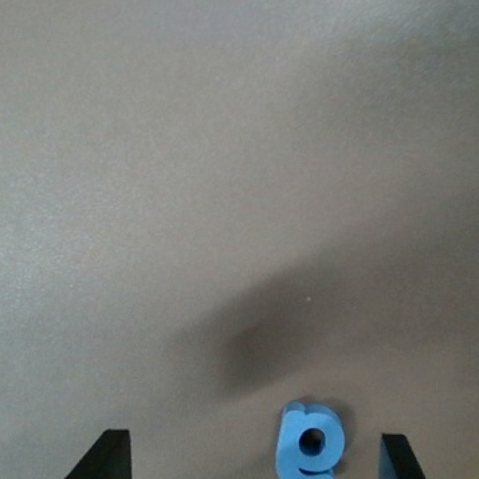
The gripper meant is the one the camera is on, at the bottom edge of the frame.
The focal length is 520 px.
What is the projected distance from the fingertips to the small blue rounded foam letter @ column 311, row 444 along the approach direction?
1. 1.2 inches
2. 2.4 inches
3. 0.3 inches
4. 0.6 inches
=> 1.
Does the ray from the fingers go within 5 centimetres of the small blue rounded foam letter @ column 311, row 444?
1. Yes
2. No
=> 1.
